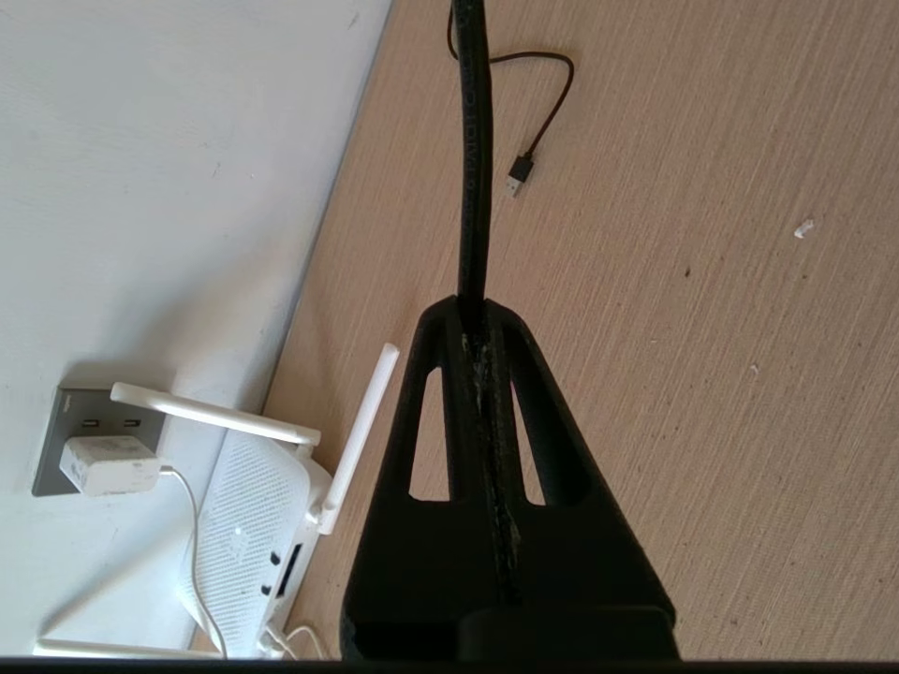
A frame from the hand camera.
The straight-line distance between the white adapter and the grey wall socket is 4.5 cm.
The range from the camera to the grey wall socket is 43.9 cm.
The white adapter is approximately 4.5 cm in width.
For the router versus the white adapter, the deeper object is the router.
